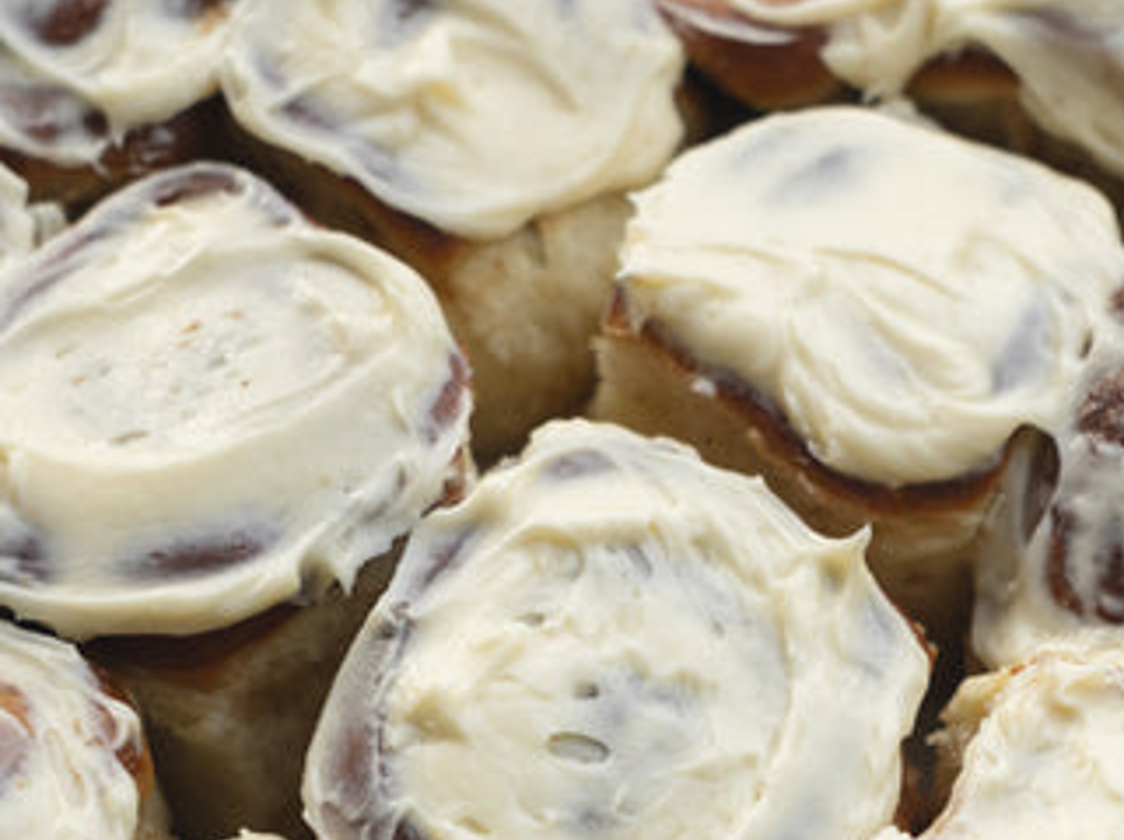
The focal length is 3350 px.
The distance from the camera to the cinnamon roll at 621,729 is 402 millimeters.
